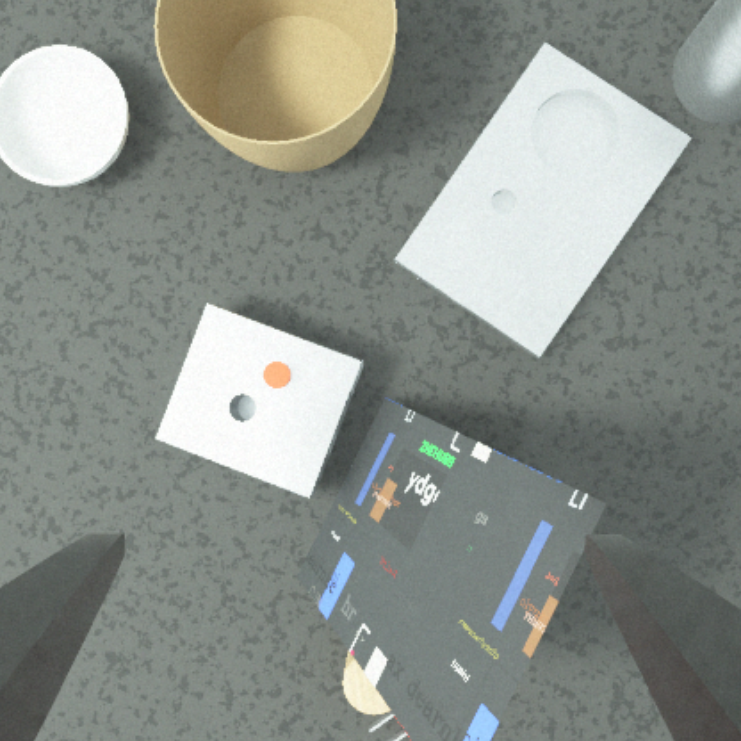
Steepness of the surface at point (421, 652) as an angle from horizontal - 64°
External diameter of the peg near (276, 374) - 1.5 cm
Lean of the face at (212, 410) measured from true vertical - 90°
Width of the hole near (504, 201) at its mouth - 1.5 cm
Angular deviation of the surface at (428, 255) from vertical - 90°
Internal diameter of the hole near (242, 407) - 1.5 cm
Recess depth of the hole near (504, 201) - 0.8 cm
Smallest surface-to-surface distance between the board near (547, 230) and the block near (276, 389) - 6.0 cm
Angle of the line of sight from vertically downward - 3°
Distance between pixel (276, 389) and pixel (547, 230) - 18.2 cm
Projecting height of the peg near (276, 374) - 0.6 cm
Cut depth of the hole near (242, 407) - 2.6 cm
